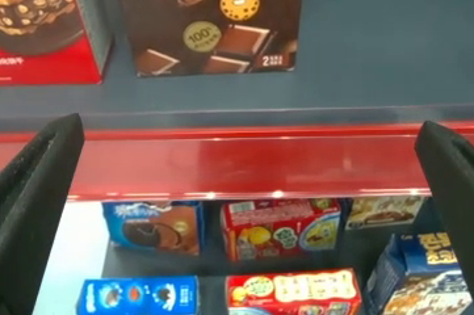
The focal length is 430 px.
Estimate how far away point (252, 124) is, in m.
0.213
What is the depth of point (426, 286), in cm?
42.0
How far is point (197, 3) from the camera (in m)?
0.198
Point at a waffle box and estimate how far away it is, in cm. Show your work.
Position in the image: (307, 301)
Endpoints: (229, 306), (360, 298)
Apparent size = sqrt((360 - 229)**2 + (306 - 298)**2) = 131 px
True size ~ 13.7 cm
Distance from the camera = focal length * true size / apparent size = 430 * 13.7 / 131 = 45.0 cm
